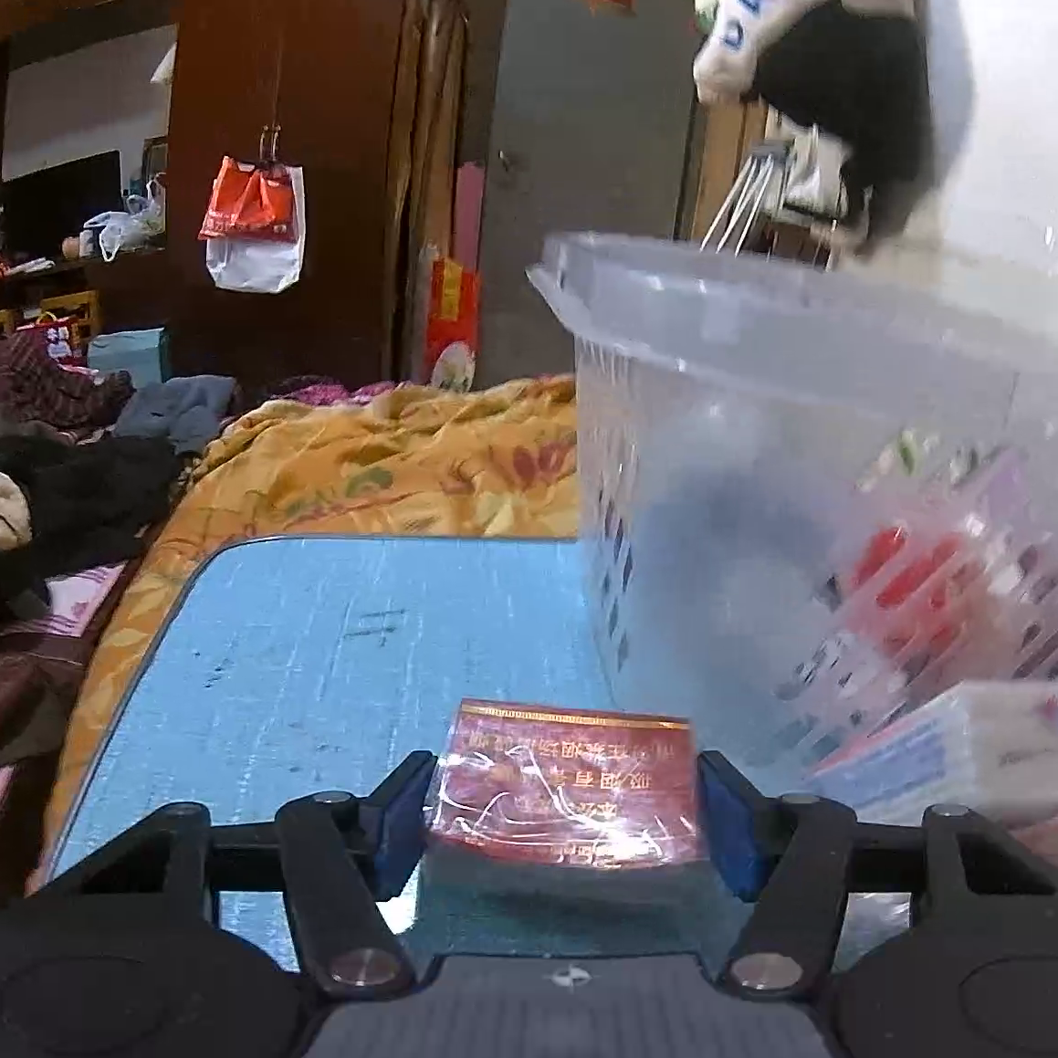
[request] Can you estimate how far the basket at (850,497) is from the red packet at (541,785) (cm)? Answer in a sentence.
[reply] The actual distance between the red packet at (541,785) and the basket at (850,497) is close to 8.3 cm.
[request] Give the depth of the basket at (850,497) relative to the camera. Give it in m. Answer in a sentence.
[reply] The distance from the camera to the basket at (850,497) is 0.124 m.
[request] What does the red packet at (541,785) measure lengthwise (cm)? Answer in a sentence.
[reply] The true length of the red packet at (541,785), not its pixel size, is 5.1 cm.
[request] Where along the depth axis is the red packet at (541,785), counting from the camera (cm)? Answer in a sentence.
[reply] From the lens, the red packet at (541,785) is about 12.9 cm away.
